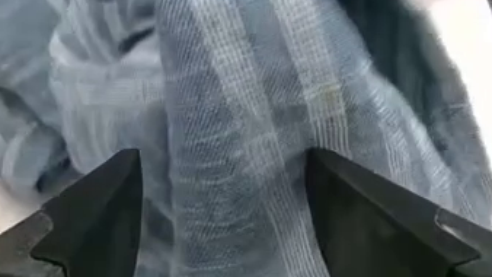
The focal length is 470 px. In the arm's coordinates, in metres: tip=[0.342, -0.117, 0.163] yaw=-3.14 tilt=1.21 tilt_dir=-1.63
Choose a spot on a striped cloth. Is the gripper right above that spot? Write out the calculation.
Striped cloth: at (249, 115)
Spot straight below the gripper: (223, 173)
Error right in the image ≈ 0.004 m
Error up in the image ≈ 0.010 m
Image right, in the arm's axes = (cos(yaw), sin(yaw)) = (cos(-3.14), sin(-3.14)) = (-1.000, -0.002)
Image up, in the arm's axes = (-sin(yaw), cos(yaw)) = (0.002, -1.000)
Move = error right × image right + error up × image up = 0.004 × (-1.000, -0.002) + 0.010 × (0.002, -1.000) = (-0.004, -0.010) m
New position = tip + move = (0.342, -0.117) + (-0.004, -0.010) = (0.338, -0.127) m
Length of the move = √((-0.004)² + (-0.010)²) = 0.011 m
Lined up (within 0.02 m)? 0.011 < 0.02, so yes
